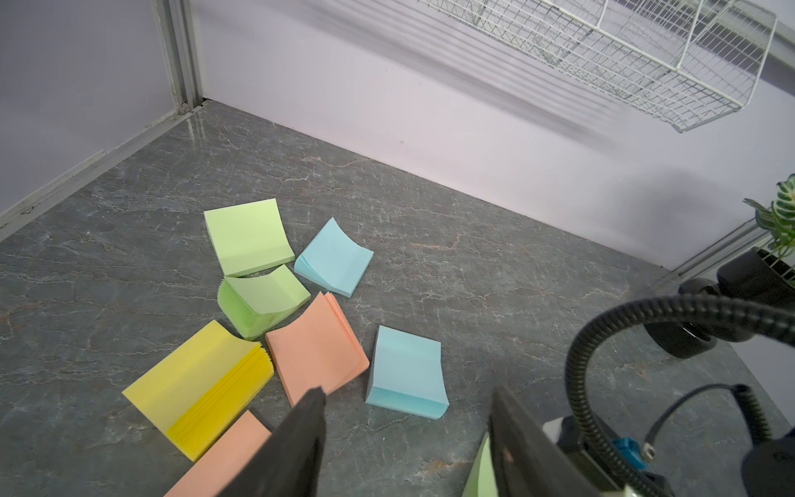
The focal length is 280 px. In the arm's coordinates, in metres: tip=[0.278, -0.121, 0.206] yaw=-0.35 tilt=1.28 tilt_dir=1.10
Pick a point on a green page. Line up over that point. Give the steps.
Green page: at (246, 230)
Spot straight below the gripper: (318, 484)
Gap right in the picture ~ -0.130 m
Gap up in the picture ~ 0.217 m
Picture right, in the arm's axes = (cos(yaw), sin(yaw)) = (cos(-0.35), sin(-0.35)) = (0.939, -0.343)
Picture up, in the arm's axes = (-sin(yaw), cos(yaw)) = (0.343, 0.939)
Move = gap right * picture right + gap up * picture up = -0.130 * (0.939, -0.343) + 0.217 * (0.343, 0.939) = (-0.048, 0.248) m
Goal = tip + move = (0.278, -0.121) + (-0.048, 0.248) = (0.230, 0.127) m
Distance to move = sqrt((-0.048)**2 + 0.248**2) = 0.253 m
Lined up already (within 0.02 m)? 0.253 >= 0.02, so no
